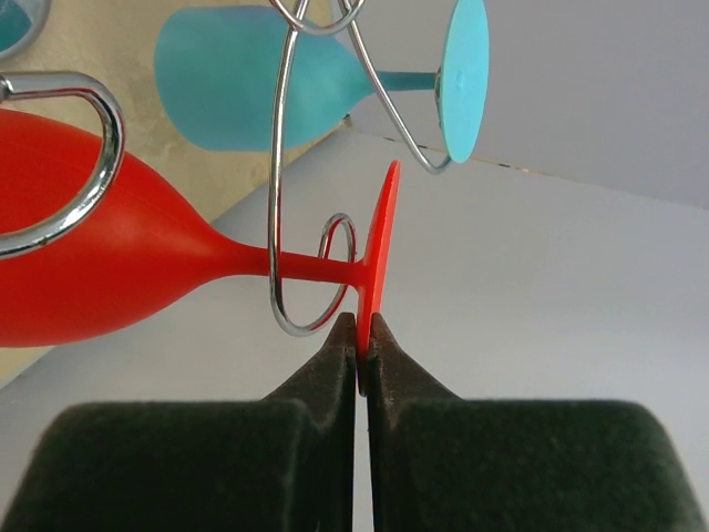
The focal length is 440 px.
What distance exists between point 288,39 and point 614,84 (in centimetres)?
50.3

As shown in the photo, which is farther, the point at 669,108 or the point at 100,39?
the point at 669,108

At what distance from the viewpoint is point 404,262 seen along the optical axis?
0.515 m

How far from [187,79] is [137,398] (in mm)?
313

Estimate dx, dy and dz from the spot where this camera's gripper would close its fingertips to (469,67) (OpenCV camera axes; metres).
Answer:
(0.053, -0.114, 0.058)

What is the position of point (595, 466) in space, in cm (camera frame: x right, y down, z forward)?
(1.7, 1.4, 3.1)

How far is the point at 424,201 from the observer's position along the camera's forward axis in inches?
23.42

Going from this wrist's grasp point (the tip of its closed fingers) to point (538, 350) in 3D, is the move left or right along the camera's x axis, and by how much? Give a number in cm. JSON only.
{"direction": "right", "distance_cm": 17.1}

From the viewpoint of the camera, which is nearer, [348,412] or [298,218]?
[348,412]

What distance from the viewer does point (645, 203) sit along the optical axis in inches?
21.57

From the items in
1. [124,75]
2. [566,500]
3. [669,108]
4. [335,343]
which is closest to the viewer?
[566,500]

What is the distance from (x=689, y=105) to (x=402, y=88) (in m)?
0.435

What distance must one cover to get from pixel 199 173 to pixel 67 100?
15.7 centimetres

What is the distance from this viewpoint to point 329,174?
0.655 m

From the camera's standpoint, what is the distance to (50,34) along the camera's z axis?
336mm

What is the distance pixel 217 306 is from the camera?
486 mm

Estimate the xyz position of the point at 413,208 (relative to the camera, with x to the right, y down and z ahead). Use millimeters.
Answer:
(70, -85, 585)

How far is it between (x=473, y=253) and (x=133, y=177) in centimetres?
43.4

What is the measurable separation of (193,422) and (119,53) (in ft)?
1.490

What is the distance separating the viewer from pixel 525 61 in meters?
0.528

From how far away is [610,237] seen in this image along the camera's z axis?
1.679 ft

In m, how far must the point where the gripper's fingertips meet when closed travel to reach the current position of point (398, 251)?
0.384

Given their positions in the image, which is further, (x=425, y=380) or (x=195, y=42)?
(x=195, y=42)

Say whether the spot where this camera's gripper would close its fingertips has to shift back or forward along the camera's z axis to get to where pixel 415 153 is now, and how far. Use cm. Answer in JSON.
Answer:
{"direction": "forward", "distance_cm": 4.2}

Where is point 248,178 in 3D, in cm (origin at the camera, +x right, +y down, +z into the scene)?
(-14.9, -12.2, 57.0)

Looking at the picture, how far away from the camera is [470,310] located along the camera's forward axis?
45.7cm

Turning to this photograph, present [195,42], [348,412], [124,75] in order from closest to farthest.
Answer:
[348,412]
[195,42]
[124,75]
